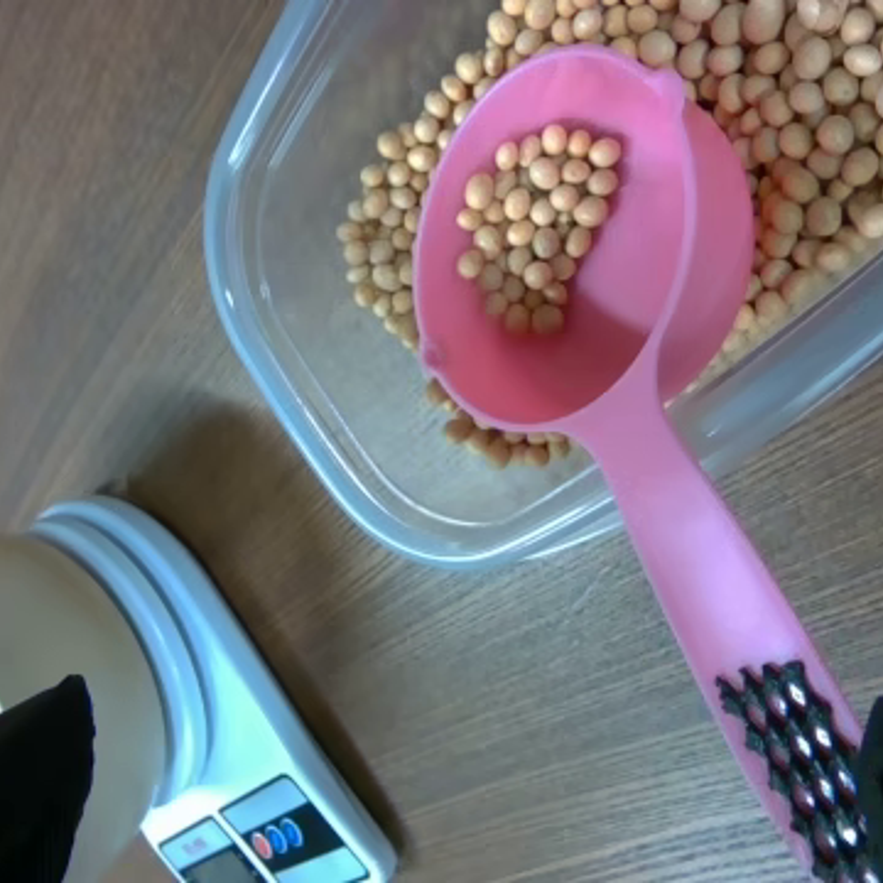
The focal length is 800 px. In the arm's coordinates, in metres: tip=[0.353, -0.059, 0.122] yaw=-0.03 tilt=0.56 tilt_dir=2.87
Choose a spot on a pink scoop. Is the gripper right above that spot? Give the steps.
Pink scoop: pixel (499, 378)
Spot straight below the gripper: (632, 569)
Error right in the image ~ -0.046 m
Error up in the image ~ 0.022 m
Image right, in the arm's axes = (cos(yaw), sin(yaw)) = (cos(-0.03), sin(-0.03)) = (1.000, -0.030)
Image up, in the arm's axes = (-sin(yaw), cos(yaw)) = (0.030, 1.000)
Move = error right * image right + error up * image up = -0.046 * (1.000, -0.030) + 0.022 * (0.030, 1.000) = (-0.045, 0.023) m
Goal = tip + move = (0.353, -0.059) + (-0.045, 0.023) = (0.308, -0.036) m
Length of the move = sqrt((-0.045)**2 + 0.023**2) = 0.051 m
Lined up (within 0.02 m)? 0.051 >= 0.02, so no
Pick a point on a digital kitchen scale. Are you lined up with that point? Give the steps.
Digital kitchen scale: pixel (258, 820)
Spot straight below the gripper: (632, 569)
Error right in the image ~ -0.185 m
Error up in the image ~ -0.199 m
Image right, in the arm's axes = (cos(yaw), sin(yaw)) = (cos(-0.03), sin(-0.03)) = (1.000, -0.030)
Image up, in the arm's axes = (-sin(yaw), cos(yaw)) = (0.030, 1.000)
Move = error right * image right + error up * image up = -0.185 * (1.000, -0.030) + (-0.199) * (0.030, 1.000) = (-0.191, -0.193) m
Goal = tip + move = (0.353, -0.059) + (-0.191, -0.193) = (0.162, -0.252) m
Length of the move = sqrt((-0.191)**2 + (-0.193)**2) = 0.272 m
Lined up (within 0.02 m)? 0.272 >= 0.02, so no
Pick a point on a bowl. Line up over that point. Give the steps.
Bowl: pixel (356, 52)
Spot straight below the gripper: (632, 569)
Error right in the image ~ -0.077 m
Error up in the image ~ 0.090 m
Image right, in the arm's axes = (cos(yaw), sin(yaw)) = (cos(-0.03), sin(-0.03)) = (1.000, -0.030)
Image up, in the arm's axes = (-sin(yaw), cos(yaw)) = (0.030, 1.000)
Move = error right * image right + error up * image up = -0.077 * (1.000, -0.030) + 0.090 * (0.030, 1.000) = (-0.074, 0.092) m
Goal = tip + move = (0.353, -0.059) + (-0.074, 0.092) = (0.279, 0.033) m
Length of the move = sqrt((-0.074)**2 + 0.092**2) = 0.118 m
Lined up already (within 0.02 m)? 0.118 >= 0.02, so no
